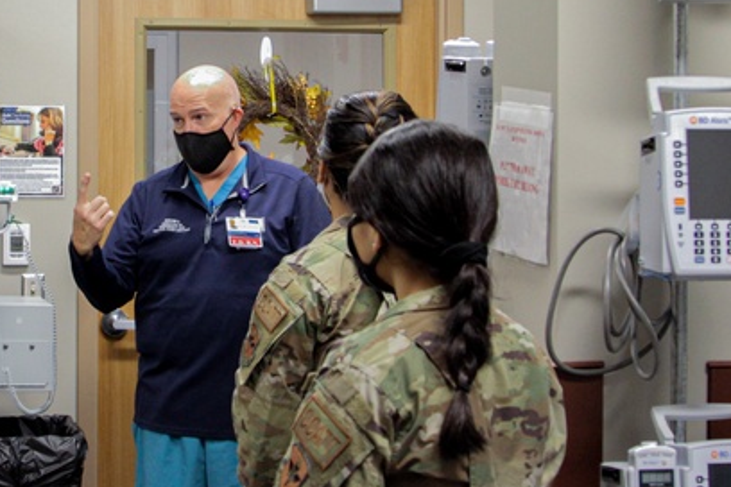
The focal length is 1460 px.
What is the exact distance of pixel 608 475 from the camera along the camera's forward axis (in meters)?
2.75

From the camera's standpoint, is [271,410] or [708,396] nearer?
[271,410]

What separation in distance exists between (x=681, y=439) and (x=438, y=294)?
1.18m

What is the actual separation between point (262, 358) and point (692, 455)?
783 mm

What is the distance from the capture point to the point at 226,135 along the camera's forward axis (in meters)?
3.89

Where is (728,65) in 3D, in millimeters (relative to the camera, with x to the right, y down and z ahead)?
(714, -355, 2959)

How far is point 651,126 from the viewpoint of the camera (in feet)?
9.23

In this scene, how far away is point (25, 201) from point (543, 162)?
2542 mm

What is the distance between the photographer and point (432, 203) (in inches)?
72.7

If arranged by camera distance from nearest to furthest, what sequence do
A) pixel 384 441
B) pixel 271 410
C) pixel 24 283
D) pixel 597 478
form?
pixel 384 441, pixel 271 410, pixel 597 478, pixel 24 283

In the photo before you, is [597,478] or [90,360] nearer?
[597,478]

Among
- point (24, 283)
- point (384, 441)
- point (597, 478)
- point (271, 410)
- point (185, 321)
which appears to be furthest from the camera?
point (24, 283)

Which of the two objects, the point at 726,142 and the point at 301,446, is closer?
the point at 301,446

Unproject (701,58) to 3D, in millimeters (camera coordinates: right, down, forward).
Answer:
(656, -366, 2931)

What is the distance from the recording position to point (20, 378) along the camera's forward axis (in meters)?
4.57

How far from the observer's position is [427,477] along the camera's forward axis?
1.78 metres

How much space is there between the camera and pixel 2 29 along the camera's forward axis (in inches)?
193

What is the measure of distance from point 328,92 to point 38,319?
4.32 feet

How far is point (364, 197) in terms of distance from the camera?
189 cm

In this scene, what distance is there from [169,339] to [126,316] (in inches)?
44.4

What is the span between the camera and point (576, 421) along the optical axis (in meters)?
2.91

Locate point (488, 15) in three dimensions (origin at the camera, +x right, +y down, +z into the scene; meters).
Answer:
(0.45, -0.84, 5.42)

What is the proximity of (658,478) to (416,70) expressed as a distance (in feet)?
9.56
